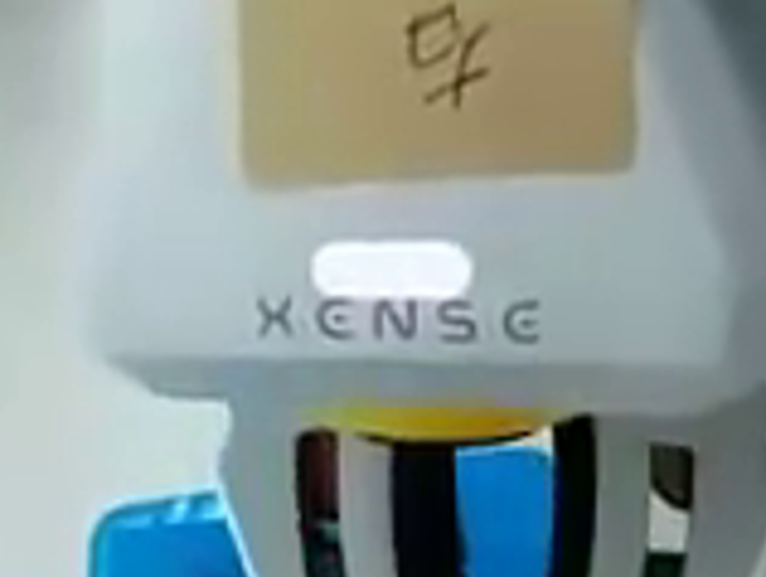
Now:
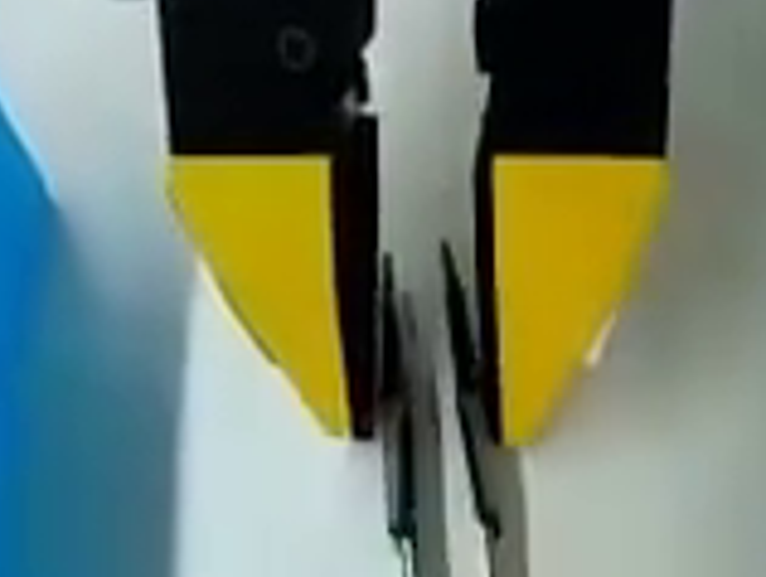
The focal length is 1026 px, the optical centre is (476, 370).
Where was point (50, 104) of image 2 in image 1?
hidden
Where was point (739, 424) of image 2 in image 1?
out of view
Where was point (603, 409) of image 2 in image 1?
out of view
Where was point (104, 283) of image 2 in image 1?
out of view
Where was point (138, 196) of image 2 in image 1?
hidden
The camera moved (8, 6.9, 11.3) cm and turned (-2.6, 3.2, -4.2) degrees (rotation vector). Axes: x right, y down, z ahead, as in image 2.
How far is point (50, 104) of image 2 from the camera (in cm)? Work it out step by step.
Same point in image 1: hidden, so can't triangulate
Depth ≈ 18.6 cm
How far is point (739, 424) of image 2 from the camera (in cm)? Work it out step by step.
Same point in image 1: out of view, so can't triangulate
Depth ≈ 14.9 cm
